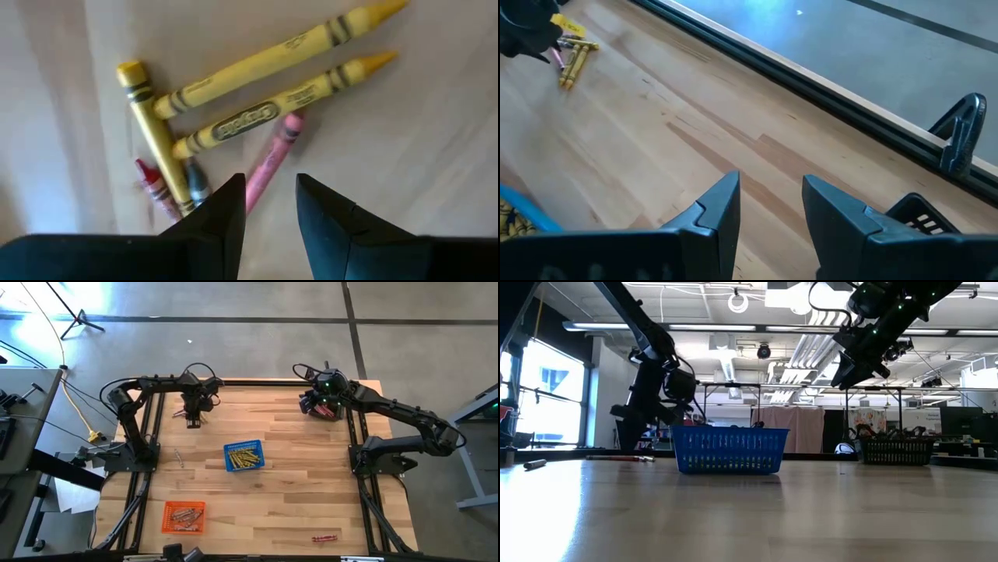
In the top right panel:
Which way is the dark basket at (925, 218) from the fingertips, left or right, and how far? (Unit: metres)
right 0.138

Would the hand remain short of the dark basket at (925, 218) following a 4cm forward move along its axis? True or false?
True.

